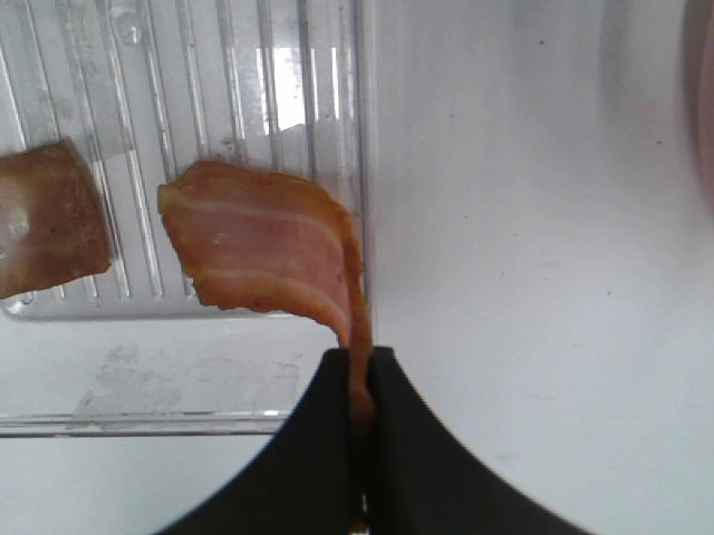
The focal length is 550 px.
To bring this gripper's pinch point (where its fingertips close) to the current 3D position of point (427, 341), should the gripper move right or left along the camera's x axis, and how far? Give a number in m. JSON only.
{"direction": "right", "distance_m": 0.026}

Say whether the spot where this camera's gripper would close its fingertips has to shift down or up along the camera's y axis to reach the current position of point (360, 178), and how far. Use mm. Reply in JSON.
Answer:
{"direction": "up", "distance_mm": 52}

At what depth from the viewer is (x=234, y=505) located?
6.5cm

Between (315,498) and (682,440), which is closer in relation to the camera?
(315,498)

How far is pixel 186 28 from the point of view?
155mm

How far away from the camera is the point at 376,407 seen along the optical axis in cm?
9.2

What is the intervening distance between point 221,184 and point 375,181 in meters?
0.047

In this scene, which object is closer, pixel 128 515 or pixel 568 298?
pixel 568 298

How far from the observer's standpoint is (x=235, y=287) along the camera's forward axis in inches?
6.88

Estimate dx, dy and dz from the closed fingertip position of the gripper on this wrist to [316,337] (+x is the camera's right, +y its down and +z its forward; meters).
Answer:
(-0.013, 0.001, 0.071)

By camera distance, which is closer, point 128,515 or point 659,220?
point 659,220

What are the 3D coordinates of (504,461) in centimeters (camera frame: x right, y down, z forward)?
(5.7, 8.3, 21.1)

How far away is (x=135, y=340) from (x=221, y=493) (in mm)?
138

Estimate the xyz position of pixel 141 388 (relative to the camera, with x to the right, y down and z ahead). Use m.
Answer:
(-0.061, 0.041, 0.157)

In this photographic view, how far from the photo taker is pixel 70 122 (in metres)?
0.165

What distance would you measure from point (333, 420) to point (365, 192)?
97 mm

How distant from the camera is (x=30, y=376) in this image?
7.79 inches

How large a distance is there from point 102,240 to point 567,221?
147mm

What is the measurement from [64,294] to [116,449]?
66 millimetres

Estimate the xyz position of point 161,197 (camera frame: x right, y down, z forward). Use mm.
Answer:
(-59, -14, 169)

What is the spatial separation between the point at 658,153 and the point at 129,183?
16.2 centimetres

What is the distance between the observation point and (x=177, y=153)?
0.168 metres

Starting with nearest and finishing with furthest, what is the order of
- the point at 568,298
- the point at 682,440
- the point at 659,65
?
the point at 659,65
the point at 568,298
the point at 682,440

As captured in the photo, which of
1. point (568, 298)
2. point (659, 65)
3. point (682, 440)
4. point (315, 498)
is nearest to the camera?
point (315, 498)

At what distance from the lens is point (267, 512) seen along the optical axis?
0.206 feet

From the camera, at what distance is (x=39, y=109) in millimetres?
163

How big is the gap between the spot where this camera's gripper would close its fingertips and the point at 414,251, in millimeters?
69
